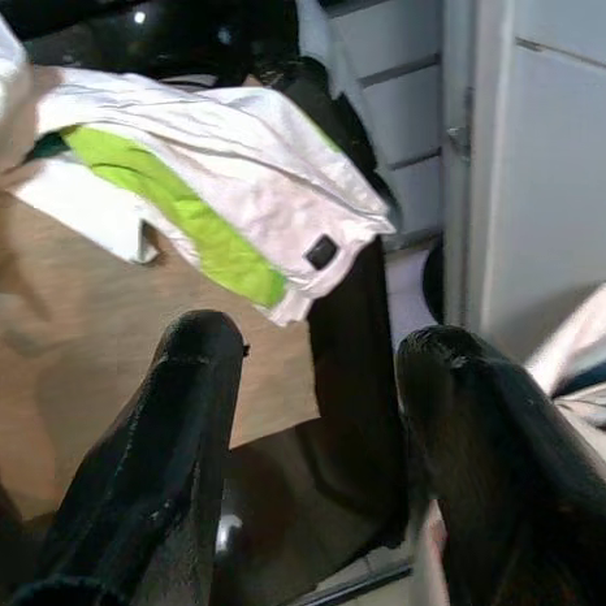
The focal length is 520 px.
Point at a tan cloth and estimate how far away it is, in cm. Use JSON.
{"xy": [42, 367], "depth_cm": 43.2}
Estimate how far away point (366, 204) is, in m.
0.435
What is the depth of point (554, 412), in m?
0.068
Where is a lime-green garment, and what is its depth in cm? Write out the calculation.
Position in the image: (233, 263)
Endpoints: (85, 127), (276, 302)
Span in the image = √((276 - 85)² + (302 - 127)²) = 259 px
Physical span ≈ 19.6 cm
Distance = focal length × physical span / span in the image = 520 × 19.6 / 259 = 39.4 cm
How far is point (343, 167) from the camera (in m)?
0.419
